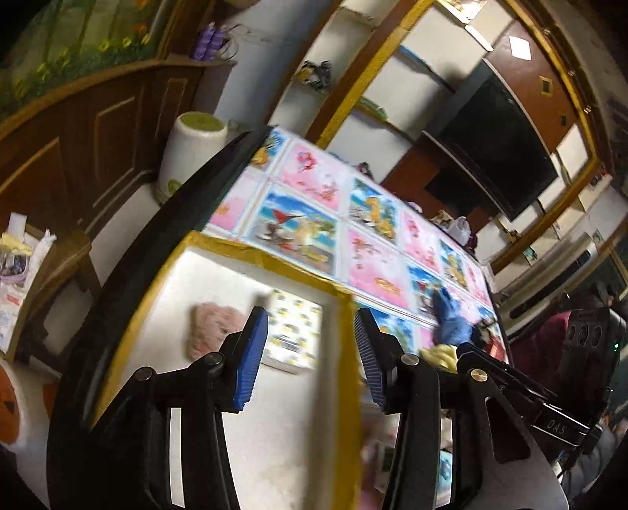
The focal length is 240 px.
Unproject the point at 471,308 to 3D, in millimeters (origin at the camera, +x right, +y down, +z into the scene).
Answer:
(400, 130, 496)

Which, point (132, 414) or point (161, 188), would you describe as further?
point (161, 188)

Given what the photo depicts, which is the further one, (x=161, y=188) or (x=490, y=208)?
(x=490, y=208)

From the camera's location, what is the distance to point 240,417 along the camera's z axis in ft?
0.527

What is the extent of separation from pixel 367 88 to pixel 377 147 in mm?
427

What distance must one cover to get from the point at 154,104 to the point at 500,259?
9.961 ft

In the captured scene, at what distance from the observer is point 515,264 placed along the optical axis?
1.927 m

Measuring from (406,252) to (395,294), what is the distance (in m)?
0.135

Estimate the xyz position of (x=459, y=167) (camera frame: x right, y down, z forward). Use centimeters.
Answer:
(107.0, -64.5, 142.6)

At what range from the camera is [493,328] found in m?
0.505

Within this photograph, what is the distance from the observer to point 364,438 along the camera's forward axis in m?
0.196

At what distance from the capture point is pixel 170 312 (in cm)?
18.4

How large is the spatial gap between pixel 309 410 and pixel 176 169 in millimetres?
1115

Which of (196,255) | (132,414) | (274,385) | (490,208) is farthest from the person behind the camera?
(490,208)

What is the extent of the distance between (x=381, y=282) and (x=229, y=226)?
238mm

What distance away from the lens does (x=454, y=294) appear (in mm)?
484

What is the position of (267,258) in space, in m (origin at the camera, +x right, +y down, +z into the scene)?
(-0.043, 0.002, 0.233)

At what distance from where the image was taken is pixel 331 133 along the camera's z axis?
1343 mm

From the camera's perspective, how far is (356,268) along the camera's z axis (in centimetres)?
35.6

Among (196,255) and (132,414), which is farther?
(196,255)

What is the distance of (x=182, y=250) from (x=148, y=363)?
107 mm

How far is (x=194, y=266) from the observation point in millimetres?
223

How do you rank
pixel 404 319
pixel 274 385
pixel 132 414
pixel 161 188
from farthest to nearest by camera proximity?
pixel 161 188 → pixel 404 319 → pixel 274 385 → pixel 132 414
